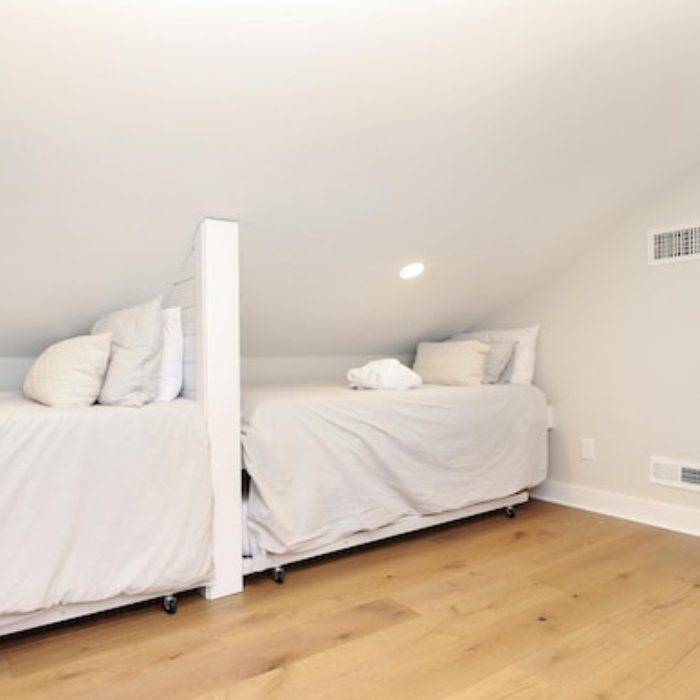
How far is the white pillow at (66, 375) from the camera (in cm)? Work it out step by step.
Edge pixels: (27, 370), (106, 370)
Actual size ≈ 29.2 cm
Apparent size = 106 − 27 = 79 px
Focal length ≈ 560 px
Depth = focal length × actual size / apparent size = 560 × 29.2 / 79 = 207.0 cm
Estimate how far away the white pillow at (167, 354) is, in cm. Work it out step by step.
Edge pixels: (176, 306), (168, 401)
Actual size ≈ 39.5 cm
Apparent size = √((176 − 168)² + (401 − 306)²) = 95 px
Depth = focal length × actual size / apparent size = 560 × 39.5 / 95 = 232.8 cm
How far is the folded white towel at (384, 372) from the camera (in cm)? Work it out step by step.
Edge pixels: (346, 376), (421, 377)
Actual size ≈ 38.3 cm
Apparent size = √((421 − 346)² + (377 − 376)²) = 75 px
Depth = focal length × actual size / apparent size = 560 × 38.3 / 75 = 286.0 cm
